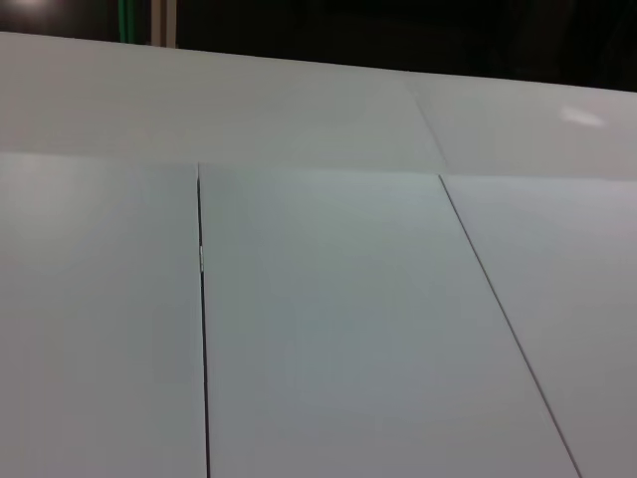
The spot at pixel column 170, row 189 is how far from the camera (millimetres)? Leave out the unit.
863
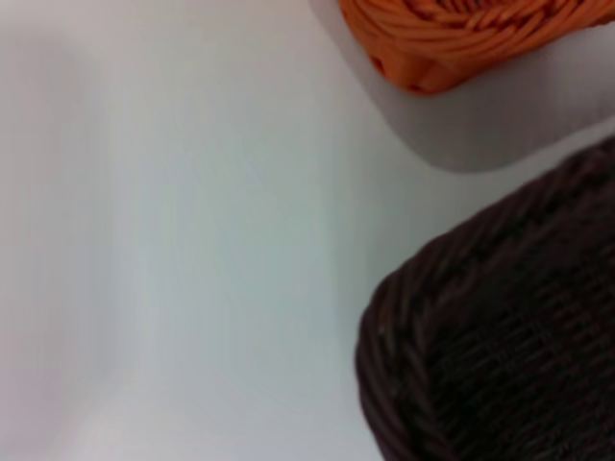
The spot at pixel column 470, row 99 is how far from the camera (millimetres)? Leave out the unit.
279
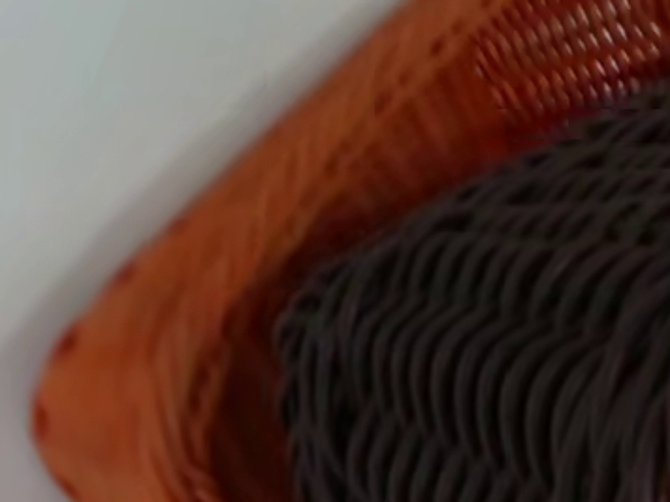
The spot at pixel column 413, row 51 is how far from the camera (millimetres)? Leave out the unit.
296
